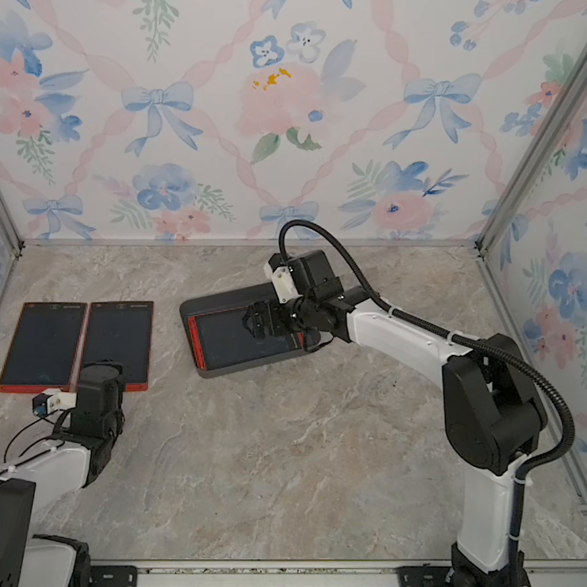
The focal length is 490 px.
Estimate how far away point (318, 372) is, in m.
1.005
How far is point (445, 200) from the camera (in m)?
1.166
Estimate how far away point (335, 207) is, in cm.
119.5
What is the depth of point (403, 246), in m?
1.240
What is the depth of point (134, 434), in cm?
92.2
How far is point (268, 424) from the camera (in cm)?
93.4
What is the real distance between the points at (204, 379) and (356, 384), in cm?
30.5
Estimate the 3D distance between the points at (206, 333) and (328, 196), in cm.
44.3
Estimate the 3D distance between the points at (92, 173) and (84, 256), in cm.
20.9
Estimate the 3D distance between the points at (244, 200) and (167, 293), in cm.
28.8
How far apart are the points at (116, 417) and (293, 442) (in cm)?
33.1
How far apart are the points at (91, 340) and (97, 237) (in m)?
0.329
